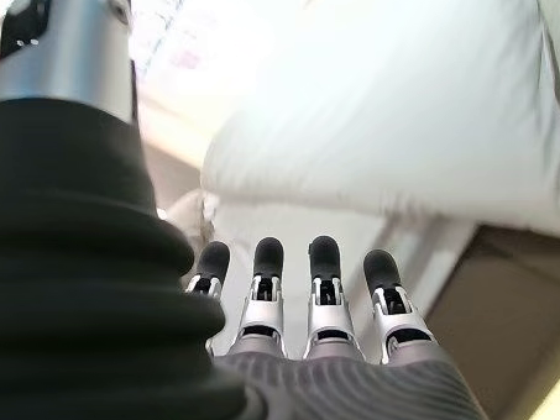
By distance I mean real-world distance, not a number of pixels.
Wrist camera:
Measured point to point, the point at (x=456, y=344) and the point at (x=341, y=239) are 0.228 m apart.
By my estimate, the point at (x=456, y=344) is 0.605 m from the camera.
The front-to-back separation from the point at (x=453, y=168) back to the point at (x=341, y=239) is 0.158 m.
